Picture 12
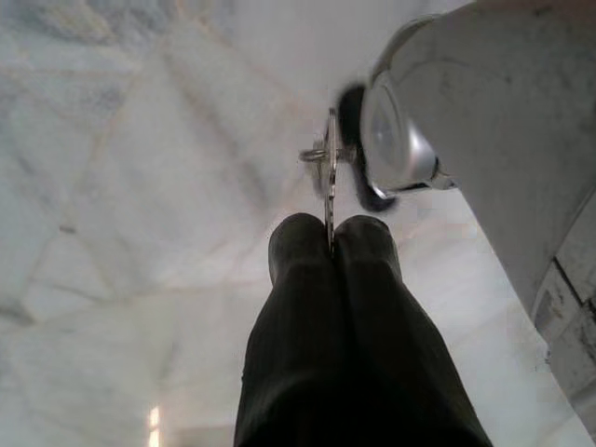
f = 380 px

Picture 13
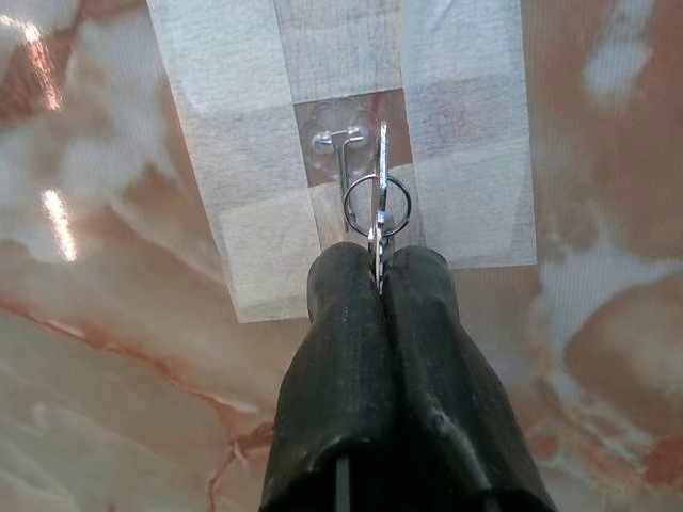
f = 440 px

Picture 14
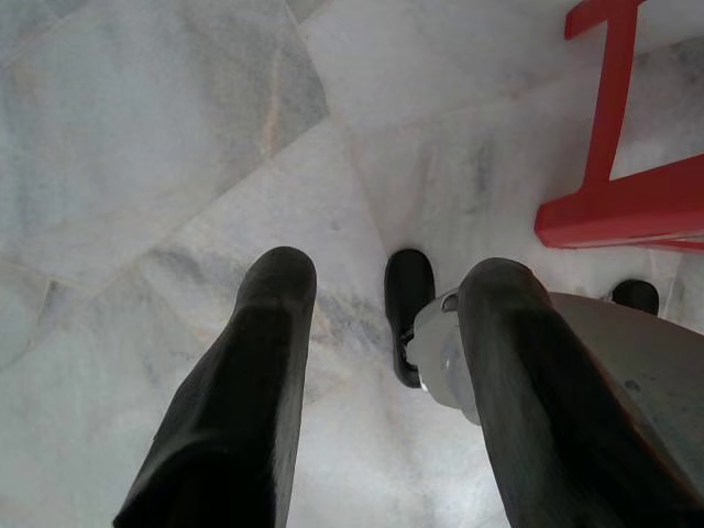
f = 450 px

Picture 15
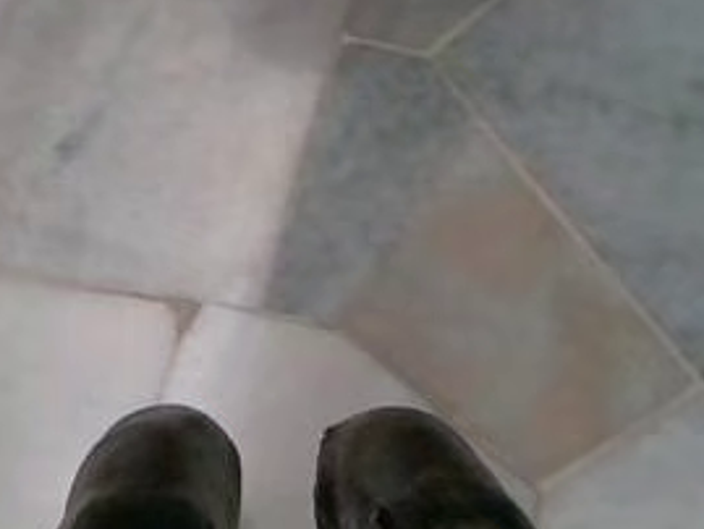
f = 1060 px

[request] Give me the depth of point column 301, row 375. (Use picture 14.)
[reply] 3.6 inches
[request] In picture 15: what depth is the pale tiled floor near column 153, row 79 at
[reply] 25.7 inches
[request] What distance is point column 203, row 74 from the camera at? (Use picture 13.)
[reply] 4.7 inches
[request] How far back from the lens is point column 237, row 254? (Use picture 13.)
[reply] 5.6 inches
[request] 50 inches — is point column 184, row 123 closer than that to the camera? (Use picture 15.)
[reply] yes
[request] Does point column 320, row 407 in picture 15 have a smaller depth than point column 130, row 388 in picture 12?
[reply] yes
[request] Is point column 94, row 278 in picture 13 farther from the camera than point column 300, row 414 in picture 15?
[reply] no
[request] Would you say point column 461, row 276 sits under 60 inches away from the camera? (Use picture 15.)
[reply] yes
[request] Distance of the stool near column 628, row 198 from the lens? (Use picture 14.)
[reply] 17.8 inches
